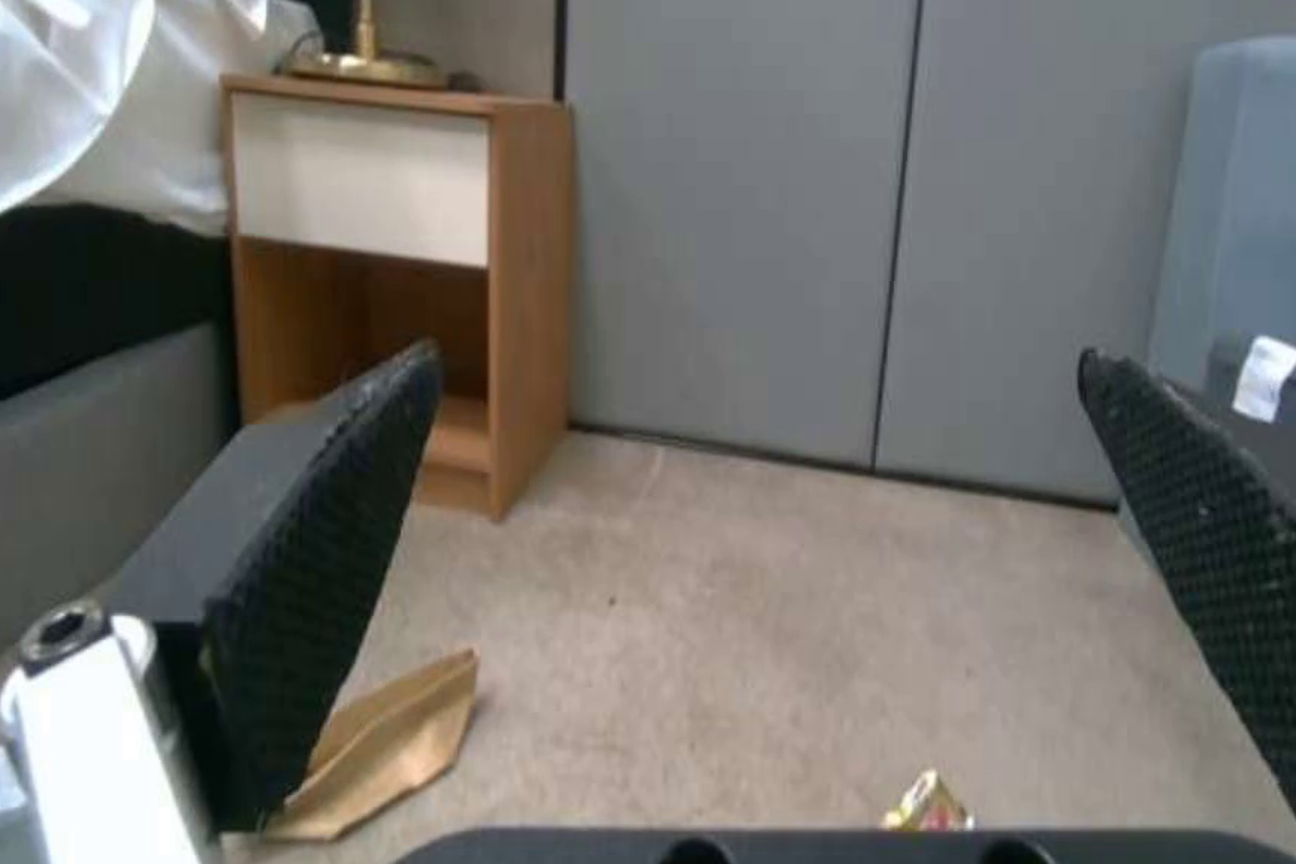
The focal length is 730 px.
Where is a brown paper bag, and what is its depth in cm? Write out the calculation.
Pixel: (384, 745)
Endpoints: (347, 706), (404, 797)
Span in pixels = √((404 − 347)² + (797 − 706)²) = 107 px
Physical span ≈ 9.3 cm
Distance from the camera = focal length × physical span ÷ span in pixels = 730 × 9.3 ÷ 107 = 63.4 cm
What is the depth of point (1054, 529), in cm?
113.5
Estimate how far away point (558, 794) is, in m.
0.637
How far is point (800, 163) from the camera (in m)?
1.205
